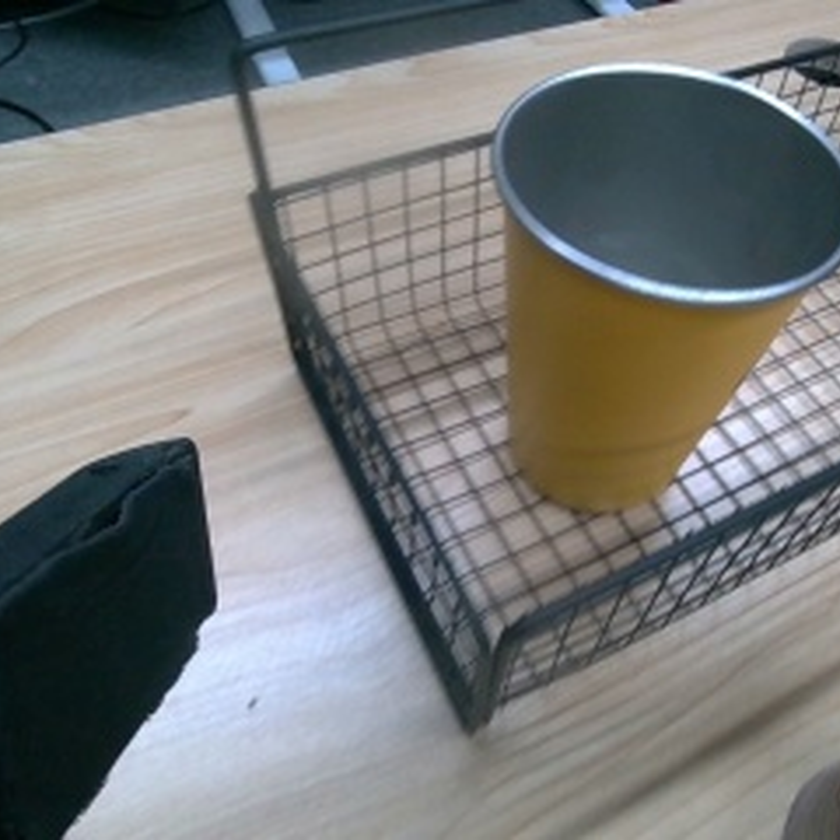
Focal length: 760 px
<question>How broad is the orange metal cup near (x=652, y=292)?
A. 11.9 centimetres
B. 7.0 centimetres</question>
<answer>B. 7.0 centimetres</answer>
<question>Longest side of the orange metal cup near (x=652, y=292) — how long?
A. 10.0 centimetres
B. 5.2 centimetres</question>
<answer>A. 10.0 centimetres</answer>
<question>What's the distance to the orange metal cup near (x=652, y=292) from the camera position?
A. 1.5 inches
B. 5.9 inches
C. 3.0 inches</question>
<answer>B. 5.9 inches</answer>
